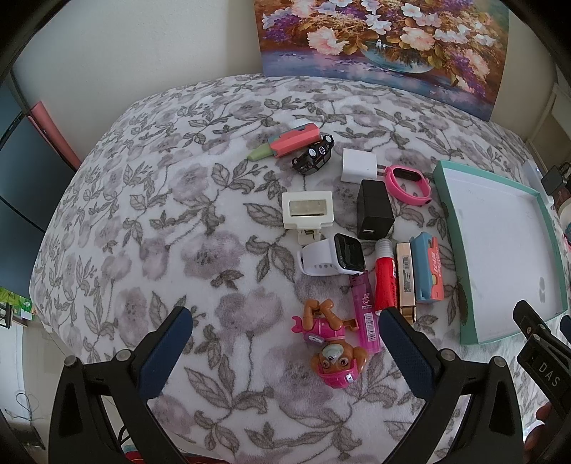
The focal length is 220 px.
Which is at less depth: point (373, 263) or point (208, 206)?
Point (373, 263).
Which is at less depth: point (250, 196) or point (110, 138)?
Point (250, 196).
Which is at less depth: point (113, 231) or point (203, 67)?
Point (113, 231).
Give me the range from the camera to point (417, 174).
22.9 cm.
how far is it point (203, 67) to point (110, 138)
33.1 cm.
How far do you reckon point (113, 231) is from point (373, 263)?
36.1 cm.
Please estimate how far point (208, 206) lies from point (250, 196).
5.4 cm.
